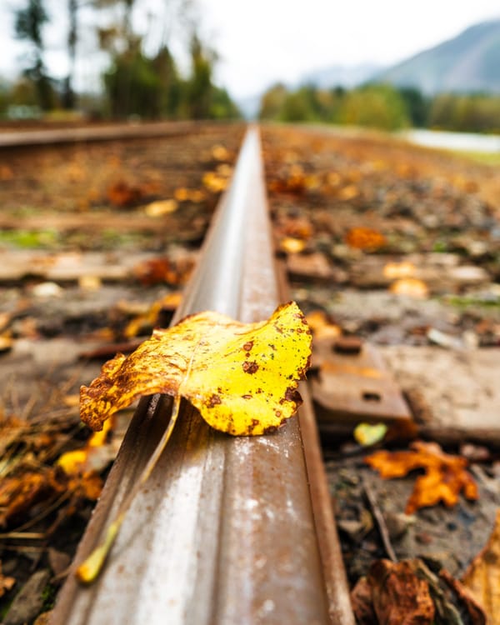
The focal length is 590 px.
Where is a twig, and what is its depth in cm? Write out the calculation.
Pixel: (380, 522)
Endpoints: (364, 480), (394, 562)
Size in pixels = sqrt((394 - 364)^2 + (562 - 480)^2) = 87 px
Actual size: about 6.2 cm
Depth = focal length * actual size / size in pixels = 590 * 6.2 / 87 = 42.0 cm
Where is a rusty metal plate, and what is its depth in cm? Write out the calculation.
Pixel: (353, 386)
Endpoints: (313, 350), (408, 425)
Size in pixels = sqrt((408 - 313)^2 + (425 - 350)^2) = 121 px
Actual size: about 11.0 cm
Depth = focal length * actual size / size in pixels = 590 * 11.0 / 121 = 53.6 cm
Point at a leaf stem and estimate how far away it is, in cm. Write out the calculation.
Pixel: (112, 530)
Endpoints: (82, 582), (179, 395)
Size in pixels = sqrt((179 - 82)^2 + (582 - 395)^2) = 211 px
Actual size: about 8.9 cm
Depth = focal length * actual size / size in pixels = 590 * 8.9 / 211 = 24.9 cm
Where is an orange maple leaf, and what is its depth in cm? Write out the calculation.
Pixel: (434, 475)
Endpoints: (367, 456), (477, 490)
Size in pixels = sqrt((477 - 367)^2 + (490 - 456)^2) = 115 px
Actual size: about 8.9 cm
Depth = focal length * actual size / size in pixels = 590 * 8.9 / 115 = 45.7 cm
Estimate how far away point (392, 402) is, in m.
0.521
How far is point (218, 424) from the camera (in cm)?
30.0
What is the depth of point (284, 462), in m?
0.295
